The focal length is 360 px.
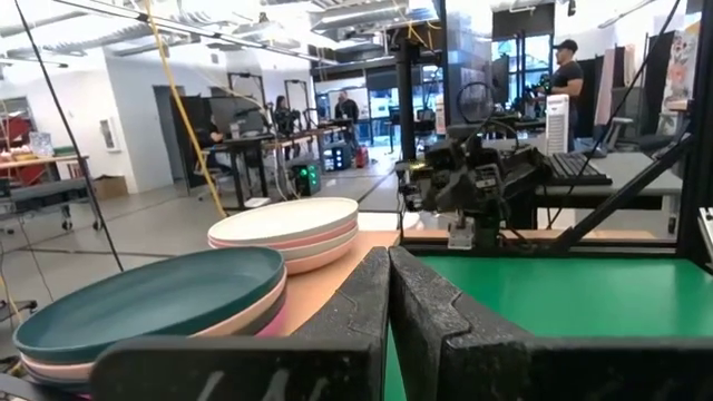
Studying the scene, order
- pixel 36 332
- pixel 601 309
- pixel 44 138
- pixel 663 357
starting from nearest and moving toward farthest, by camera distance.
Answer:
pixel 663 357
pixel 36 332
pixel 601 309
pixel 44 138

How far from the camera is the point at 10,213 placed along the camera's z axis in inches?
136.38

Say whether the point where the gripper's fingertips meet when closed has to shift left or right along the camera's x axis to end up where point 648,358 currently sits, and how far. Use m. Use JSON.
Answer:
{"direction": "right", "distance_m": 0.017}

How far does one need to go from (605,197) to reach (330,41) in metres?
5.253

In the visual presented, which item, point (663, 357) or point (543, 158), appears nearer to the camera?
point (663, 357)

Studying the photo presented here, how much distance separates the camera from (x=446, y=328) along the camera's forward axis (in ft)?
0.202

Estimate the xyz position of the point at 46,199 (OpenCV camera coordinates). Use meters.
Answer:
(-3.304, -0.042, 3.762)

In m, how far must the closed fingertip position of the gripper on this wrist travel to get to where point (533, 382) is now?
0.075

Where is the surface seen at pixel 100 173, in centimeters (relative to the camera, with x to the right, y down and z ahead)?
(-410.1, -48.8, 566.3)

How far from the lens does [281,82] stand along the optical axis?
5.814 m

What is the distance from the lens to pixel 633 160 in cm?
121.1

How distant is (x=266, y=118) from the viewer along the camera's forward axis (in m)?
4.405

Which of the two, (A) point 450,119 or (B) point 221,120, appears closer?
(A) point 450,119

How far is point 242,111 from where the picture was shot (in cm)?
424.6

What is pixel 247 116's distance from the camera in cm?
426.9

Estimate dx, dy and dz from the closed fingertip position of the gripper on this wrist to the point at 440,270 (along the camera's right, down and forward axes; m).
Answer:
(0.154, 0.115, 0.619)

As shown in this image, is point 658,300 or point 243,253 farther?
point 658,300

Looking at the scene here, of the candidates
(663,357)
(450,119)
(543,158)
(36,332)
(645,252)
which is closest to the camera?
(663,357)

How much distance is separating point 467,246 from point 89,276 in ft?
11.013

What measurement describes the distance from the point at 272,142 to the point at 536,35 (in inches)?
155.82

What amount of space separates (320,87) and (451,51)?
5.076m

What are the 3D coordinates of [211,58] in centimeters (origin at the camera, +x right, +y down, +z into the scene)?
(-230.4, -226.1, 557.0)

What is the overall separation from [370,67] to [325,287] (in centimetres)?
565.1

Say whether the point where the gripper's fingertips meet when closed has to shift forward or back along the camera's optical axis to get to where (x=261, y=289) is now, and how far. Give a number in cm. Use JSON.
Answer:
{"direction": "forward", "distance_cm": 17.7}

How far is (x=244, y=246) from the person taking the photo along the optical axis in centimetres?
38.6

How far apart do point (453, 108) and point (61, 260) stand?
3.998 m

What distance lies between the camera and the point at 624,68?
4590mm
